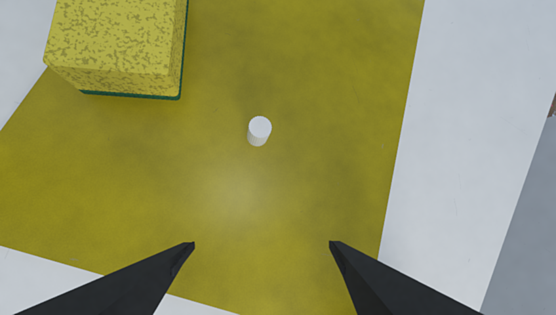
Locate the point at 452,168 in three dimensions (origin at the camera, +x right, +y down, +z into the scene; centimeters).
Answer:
(16.9, 1.1, 21.8)

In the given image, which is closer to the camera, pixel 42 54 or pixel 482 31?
pixel 42 54

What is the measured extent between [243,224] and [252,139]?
0.064 meters

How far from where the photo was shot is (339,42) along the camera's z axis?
22.2 centimetres

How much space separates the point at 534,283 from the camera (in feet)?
1.273

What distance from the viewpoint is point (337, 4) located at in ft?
0.763

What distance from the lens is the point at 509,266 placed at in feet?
1.425

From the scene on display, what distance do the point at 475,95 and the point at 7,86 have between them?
1.369 feet

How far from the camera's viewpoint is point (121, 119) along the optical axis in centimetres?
16.7

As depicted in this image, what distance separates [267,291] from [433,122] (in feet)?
0.719

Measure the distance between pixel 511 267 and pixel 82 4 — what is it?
2.329ft

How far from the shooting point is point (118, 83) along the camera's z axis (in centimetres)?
15.1

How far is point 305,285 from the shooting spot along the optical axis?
0.546 feet

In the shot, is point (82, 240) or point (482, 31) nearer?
point (82, 240)

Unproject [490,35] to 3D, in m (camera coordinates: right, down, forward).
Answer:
(0.257, -0.147, 0.272)

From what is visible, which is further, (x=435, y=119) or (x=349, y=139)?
(x=435, y=119)

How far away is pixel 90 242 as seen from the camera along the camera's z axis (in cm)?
14.6

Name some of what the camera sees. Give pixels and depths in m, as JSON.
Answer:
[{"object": "sponge", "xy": [119, 46], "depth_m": 0.140}, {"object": "cap", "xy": [258, 130], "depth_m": 0.161}]
